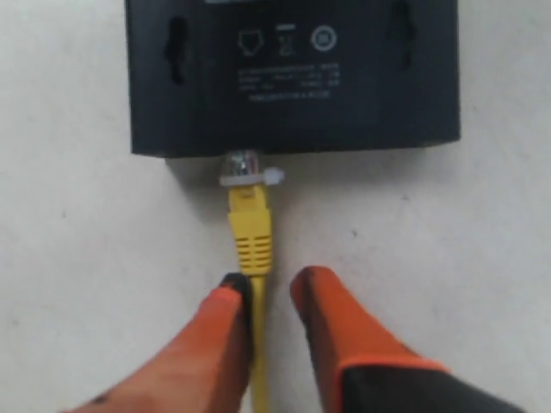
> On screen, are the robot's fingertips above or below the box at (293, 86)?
Below
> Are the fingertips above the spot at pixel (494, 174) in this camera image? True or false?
False
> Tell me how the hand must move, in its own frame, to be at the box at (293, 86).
0.1 in right / 2.4 in up / 0.3 in forward
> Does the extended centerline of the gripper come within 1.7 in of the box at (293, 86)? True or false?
False
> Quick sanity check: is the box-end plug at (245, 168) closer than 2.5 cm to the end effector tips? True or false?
False
